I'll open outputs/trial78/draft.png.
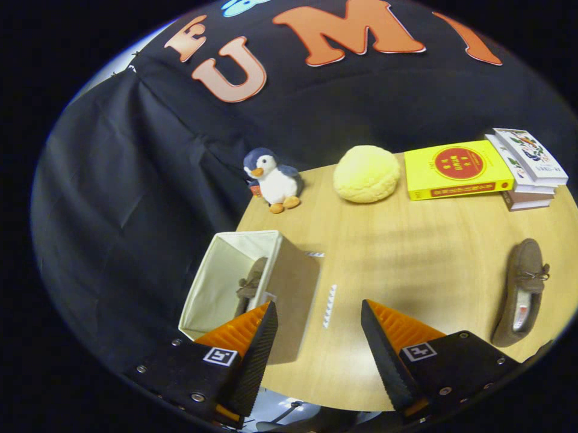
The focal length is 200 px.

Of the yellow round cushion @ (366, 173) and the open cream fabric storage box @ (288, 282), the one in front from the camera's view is the open cream fabric storage box.
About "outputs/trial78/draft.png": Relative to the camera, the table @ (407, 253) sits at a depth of 34.0 cm.
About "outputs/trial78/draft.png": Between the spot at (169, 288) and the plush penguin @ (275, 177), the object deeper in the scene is the spot at (169, 288).
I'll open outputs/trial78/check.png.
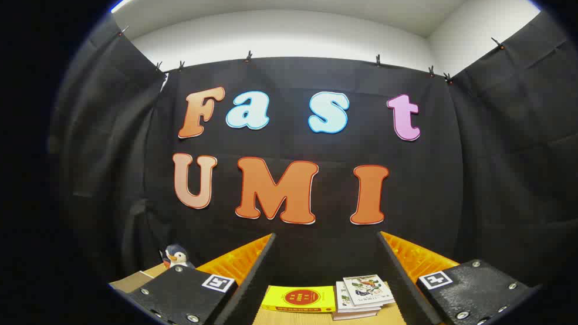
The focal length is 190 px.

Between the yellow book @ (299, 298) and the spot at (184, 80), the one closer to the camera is the yellow book @ (299, 298).
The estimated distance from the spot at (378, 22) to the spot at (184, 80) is 201.8 cm.
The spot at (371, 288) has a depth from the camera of 51.8 cm.
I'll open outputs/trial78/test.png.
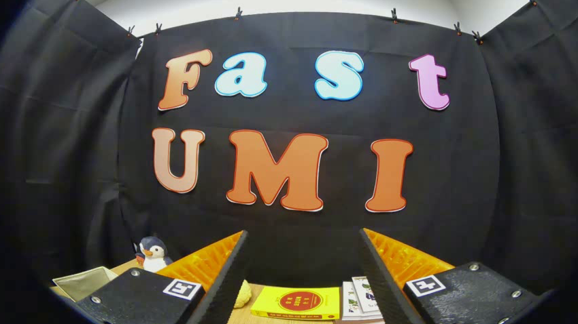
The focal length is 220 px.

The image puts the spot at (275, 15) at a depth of 90.1 cm.
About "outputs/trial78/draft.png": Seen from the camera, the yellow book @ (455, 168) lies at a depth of 33.2 cm.
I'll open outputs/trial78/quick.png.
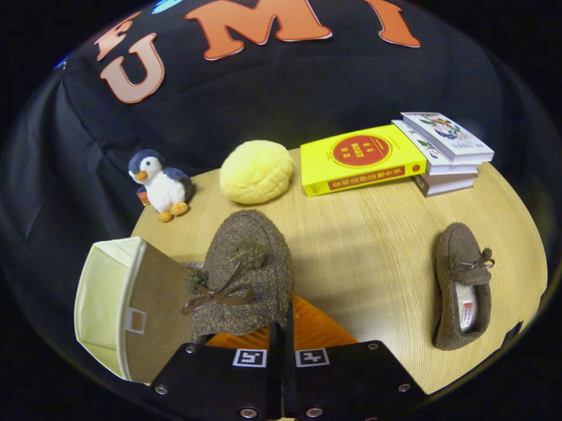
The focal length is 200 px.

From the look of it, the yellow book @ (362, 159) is 38.7 cm from the camera.
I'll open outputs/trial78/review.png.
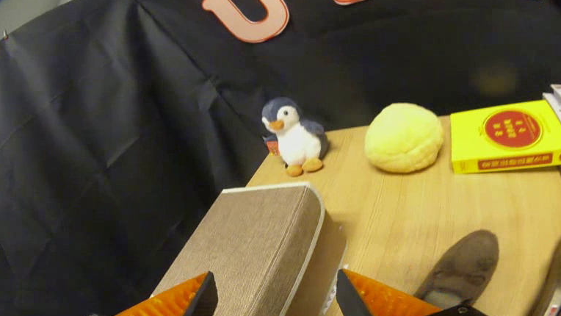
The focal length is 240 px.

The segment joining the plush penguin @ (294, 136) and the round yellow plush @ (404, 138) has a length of 28.9 cm.
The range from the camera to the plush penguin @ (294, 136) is 62.9 cm.
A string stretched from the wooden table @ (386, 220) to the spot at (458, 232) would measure 14.3 cm.
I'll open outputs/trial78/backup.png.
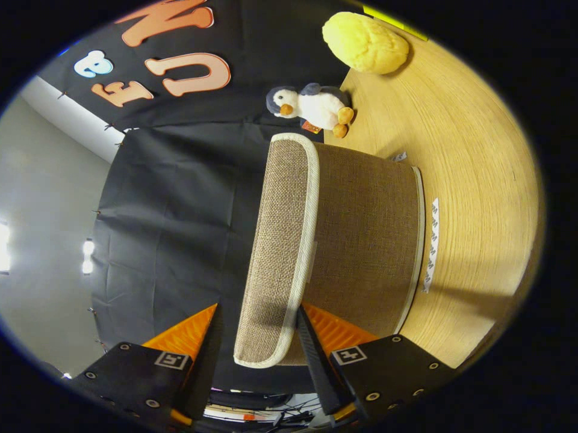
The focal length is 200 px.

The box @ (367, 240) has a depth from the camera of 17.8 cm.
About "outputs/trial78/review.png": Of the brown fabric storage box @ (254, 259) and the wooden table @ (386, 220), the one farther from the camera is the wooden table.
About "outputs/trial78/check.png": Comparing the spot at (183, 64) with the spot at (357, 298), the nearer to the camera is the spot at (357, 298).
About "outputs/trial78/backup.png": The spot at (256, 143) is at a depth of 98.0 cm.
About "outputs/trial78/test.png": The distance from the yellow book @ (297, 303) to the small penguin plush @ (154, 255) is 51.4 cm.
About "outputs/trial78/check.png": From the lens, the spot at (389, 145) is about 82.4 cm away.
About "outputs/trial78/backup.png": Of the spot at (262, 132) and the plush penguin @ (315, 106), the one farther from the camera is the spot at (262, 132).
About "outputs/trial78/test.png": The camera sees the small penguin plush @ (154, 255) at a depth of 62.5 cm.
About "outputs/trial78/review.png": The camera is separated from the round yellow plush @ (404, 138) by 42.0 cm.
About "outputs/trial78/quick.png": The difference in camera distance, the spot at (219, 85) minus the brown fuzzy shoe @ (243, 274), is 33.8 cm.
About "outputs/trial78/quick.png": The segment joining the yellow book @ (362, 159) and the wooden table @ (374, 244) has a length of 20.7 cm.
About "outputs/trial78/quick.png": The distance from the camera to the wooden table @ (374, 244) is 30.7 cm.
